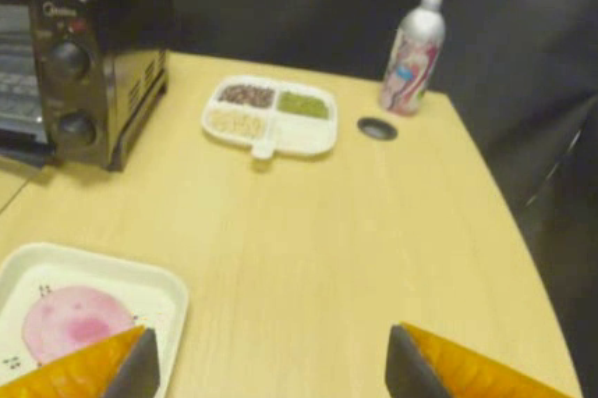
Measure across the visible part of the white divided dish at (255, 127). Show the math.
Actual size ≈ 16.2 cm
Opposite edges: (205, 106), (336, 132)
Size in the image = √((336 - 205)² + (132 - 106)²) = 134 px
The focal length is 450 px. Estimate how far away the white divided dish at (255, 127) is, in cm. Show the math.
Distance from the camera = focal length × actual size / size in the image = 450 × 16.2 / 134 = 54.4 cm
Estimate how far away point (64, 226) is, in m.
0.368
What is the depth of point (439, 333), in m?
0.318
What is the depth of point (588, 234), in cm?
71.3
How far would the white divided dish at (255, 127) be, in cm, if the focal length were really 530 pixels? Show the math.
Distance from the camera = focal length × actual size / size in the image = 530 × 16.2 / 134 = 64.1 cm
